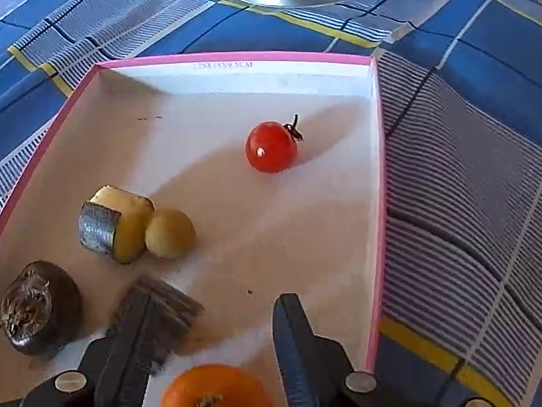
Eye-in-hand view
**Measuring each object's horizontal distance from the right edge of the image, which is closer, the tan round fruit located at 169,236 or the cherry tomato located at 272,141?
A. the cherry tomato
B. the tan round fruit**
A. the cherry tomato

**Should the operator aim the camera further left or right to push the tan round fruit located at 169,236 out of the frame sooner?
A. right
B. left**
A. right

